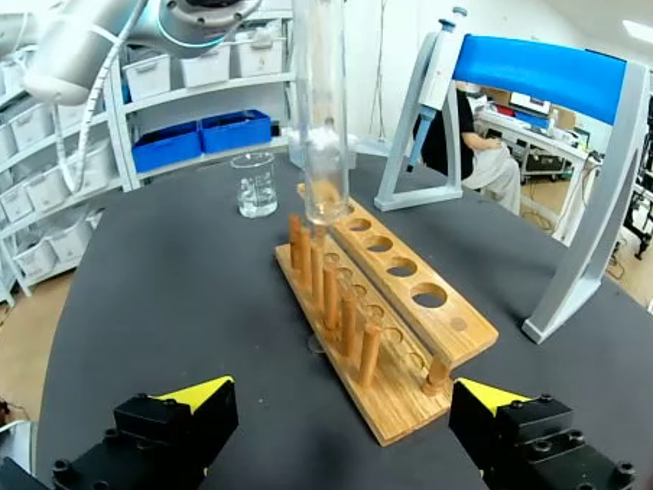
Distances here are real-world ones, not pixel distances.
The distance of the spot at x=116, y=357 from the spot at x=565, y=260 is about 0.424 m.
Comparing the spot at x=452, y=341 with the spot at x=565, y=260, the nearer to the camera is the spot at x=452, y=341.
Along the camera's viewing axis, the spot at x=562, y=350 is 0.212 m out.
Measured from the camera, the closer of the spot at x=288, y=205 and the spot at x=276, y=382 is the spot at x=276, y=382.
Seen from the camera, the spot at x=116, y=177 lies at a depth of 1.516 m.
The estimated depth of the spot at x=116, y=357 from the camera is 0.231 m.
